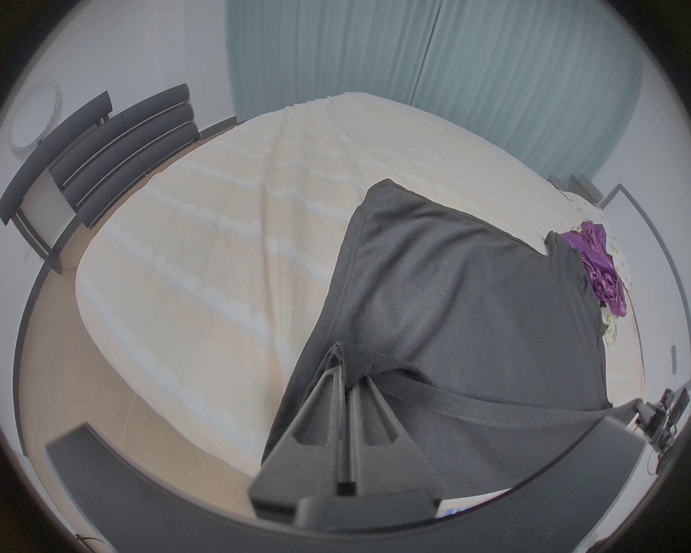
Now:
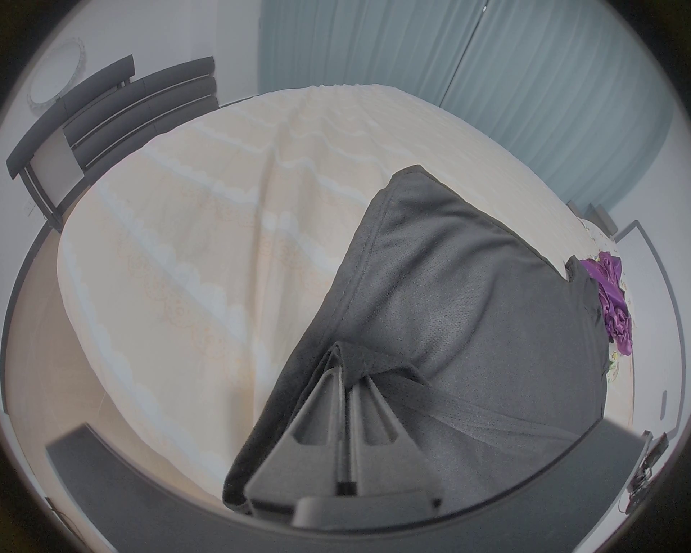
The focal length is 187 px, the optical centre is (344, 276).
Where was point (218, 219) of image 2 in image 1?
[230, 249]
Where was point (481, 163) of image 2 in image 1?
[452, 159]
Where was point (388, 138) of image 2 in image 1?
[362, 153]
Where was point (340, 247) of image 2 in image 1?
[331, 259]
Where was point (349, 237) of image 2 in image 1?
[337, 250]
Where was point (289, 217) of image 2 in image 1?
[288, 241]
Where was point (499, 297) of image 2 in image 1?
[470, 281]
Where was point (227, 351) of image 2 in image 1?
[257, 349]
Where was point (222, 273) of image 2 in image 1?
[243, 291]
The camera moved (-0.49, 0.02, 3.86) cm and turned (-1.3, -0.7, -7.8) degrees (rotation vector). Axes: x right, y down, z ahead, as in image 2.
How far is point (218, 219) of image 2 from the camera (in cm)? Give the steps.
Match in image 1: (230, 249)
Lens distortion: too large to triangulate
Depth by eye ≈ 12.6 cm
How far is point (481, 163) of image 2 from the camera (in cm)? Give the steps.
Match in image 1: (452, 159)
Lens distortion: too large to triangulate
Depth by eye ≈ 34.0 cm
